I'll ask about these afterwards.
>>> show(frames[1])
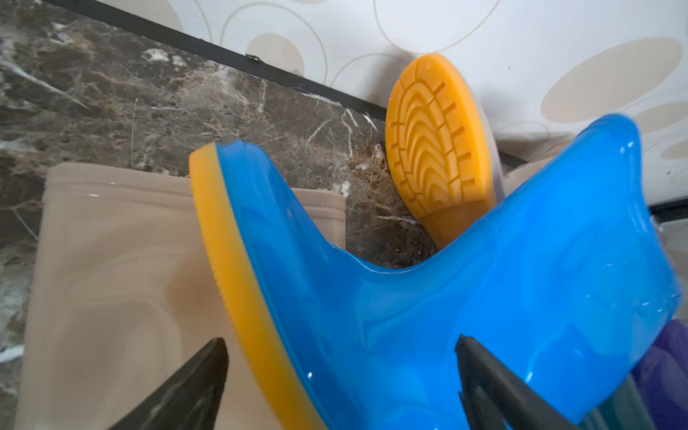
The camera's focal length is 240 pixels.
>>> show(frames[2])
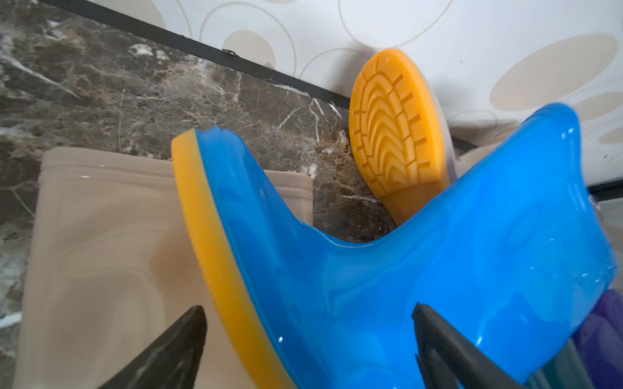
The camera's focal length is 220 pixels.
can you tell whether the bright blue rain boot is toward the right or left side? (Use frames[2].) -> Right.
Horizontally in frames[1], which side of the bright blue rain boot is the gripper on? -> Left.
